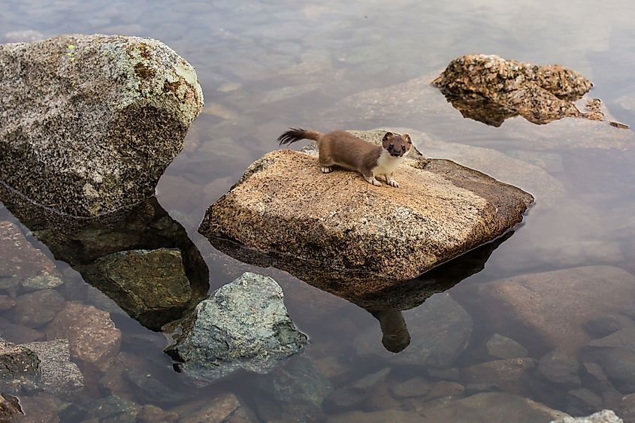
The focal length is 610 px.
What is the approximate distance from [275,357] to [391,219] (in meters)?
2.08

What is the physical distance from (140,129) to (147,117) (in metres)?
0.19

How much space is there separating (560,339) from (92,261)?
5.43 meters

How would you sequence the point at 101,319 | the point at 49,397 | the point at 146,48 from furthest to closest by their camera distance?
the point at 146,48 > the point at 101,319 > the point at 49,397

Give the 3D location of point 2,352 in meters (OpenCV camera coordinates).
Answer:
(-2.84, 1.27, 5.48)

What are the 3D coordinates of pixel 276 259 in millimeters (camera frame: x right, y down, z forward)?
(-494, 574, 7270)

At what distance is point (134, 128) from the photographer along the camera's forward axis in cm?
781

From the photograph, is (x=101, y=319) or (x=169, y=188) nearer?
(x=101, y=319)

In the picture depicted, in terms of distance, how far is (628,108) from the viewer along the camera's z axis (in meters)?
11.6

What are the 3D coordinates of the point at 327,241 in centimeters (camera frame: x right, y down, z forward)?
(11, 34, 697)

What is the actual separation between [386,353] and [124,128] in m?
4.35

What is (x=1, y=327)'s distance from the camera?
632 cm

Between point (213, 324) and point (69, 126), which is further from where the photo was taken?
point (69, 126)

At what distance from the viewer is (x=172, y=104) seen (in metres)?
7.82

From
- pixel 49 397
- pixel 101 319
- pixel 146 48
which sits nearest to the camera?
pixel 49 397

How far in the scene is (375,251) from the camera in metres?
6.81

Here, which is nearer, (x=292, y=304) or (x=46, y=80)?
(x=292, y=304)

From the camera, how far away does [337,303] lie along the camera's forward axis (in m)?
6.69

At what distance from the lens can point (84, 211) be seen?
8.04 metres

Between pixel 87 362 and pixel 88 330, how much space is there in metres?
0.50

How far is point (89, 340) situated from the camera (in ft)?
20.3

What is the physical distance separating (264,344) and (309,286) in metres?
1.26

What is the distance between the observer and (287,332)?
5.94m
